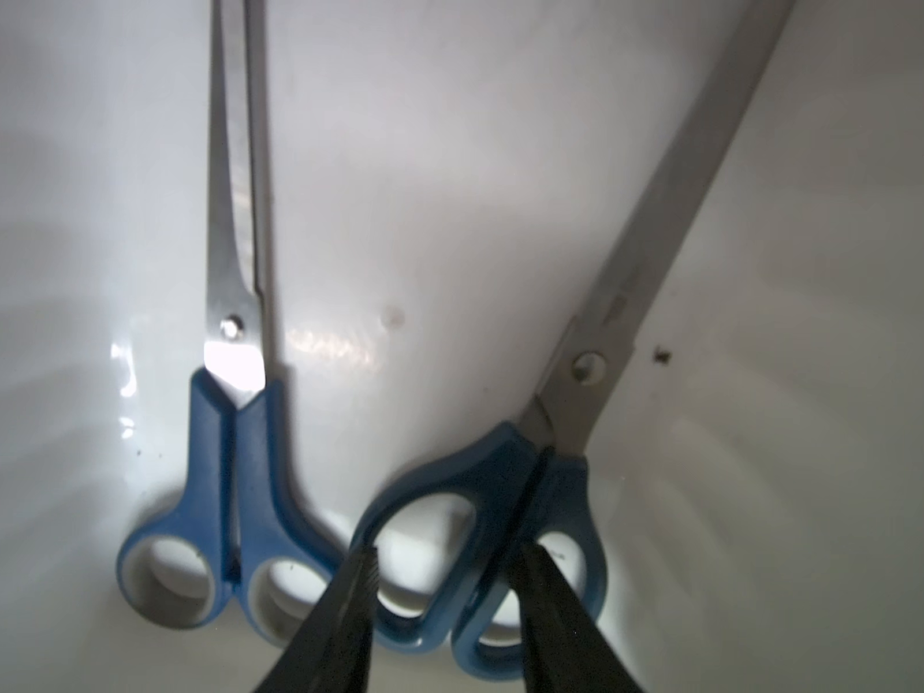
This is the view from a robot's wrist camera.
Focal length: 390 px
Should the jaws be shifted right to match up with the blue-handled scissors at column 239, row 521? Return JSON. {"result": false}
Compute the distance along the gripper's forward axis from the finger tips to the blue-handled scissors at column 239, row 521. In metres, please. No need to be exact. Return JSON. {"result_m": 0.01}
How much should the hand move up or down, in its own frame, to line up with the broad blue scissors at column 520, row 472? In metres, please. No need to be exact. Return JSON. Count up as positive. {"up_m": 0.02}
